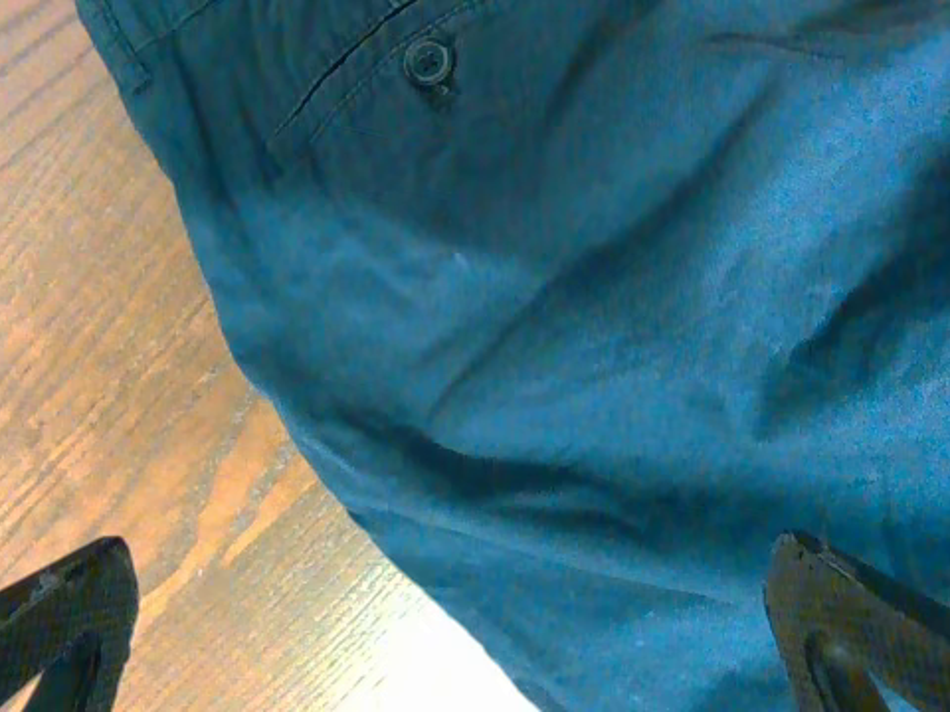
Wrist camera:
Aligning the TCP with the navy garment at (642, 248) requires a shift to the right.
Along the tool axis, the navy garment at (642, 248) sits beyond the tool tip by 0.106 metres.
